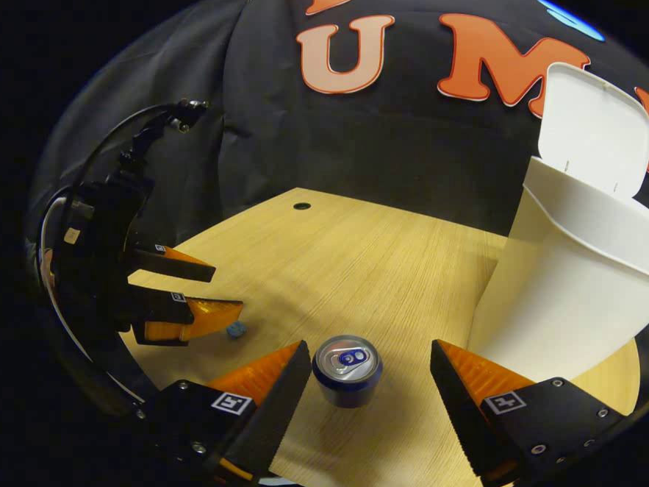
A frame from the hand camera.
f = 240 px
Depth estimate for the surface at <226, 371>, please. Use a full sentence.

The range from the camera to the surface at <226, 371> is 19.8 cm.

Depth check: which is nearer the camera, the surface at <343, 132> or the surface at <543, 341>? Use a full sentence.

When the surface at <343, 132> and the surface at <543, 341> are compared by distance to the camera, the closer is the surface at <543, 341>.

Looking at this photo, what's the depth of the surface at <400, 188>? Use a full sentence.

Along the camera's viewing axis, the surface at <400, 188> is 52.8 cm out.

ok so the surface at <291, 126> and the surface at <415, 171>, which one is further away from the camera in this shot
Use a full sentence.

When the surface at <291, 126> and the surface at <415, 171> are compared by camera distance, the farther is the surface at <291, 126>.

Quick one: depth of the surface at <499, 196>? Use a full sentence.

The distance from the camera to the surface at <499, 196> is 39.9 cm.

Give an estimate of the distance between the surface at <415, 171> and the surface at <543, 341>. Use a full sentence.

The straight-line distance between the surface at <415, 171> and the surface at <543, 341> is 46.6 cm.

